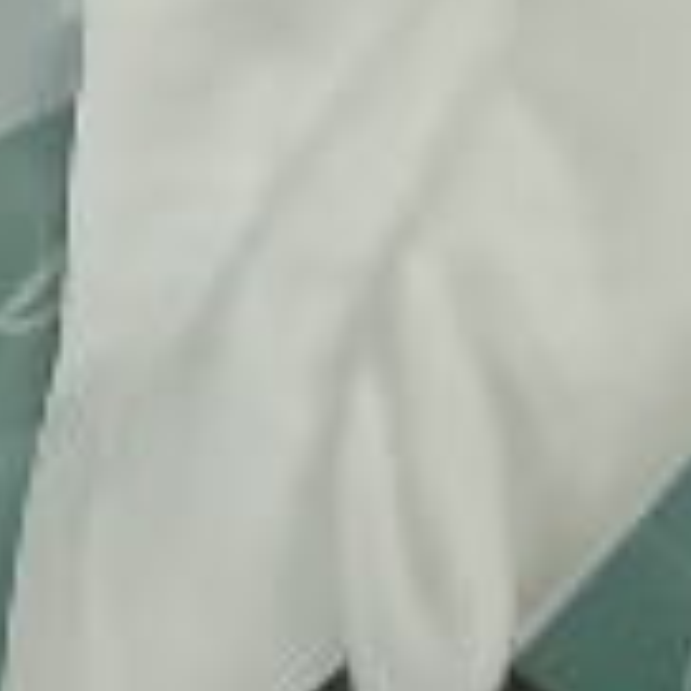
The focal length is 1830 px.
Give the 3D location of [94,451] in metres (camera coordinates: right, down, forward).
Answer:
(-0.030, 0.013, 0.218)

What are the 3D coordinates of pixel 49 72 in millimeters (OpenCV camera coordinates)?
(-34, -32, 215)

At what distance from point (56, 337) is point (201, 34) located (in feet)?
0.133

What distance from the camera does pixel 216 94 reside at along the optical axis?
214mm

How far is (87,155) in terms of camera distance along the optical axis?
0.707ft

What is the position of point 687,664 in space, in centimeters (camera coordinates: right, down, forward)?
(5.0, 4.7, 26.3)

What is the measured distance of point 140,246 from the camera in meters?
0.215

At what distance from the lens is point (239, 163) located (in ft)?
0.699

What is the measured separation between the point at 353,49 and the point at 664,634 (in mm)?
101

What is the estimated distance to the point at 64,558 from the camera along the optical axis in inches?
8.67

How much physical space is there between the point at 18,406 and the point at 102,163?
0.032 meters

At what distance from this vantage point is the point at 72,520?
0.721 feet

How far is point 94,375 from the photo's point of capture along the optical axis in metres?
0.218

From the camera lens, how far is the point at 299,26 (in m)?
0.212

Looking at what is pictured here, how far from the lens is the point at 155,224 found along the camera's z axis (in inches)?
8.46

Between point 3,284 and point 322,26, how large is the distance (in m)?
0.049
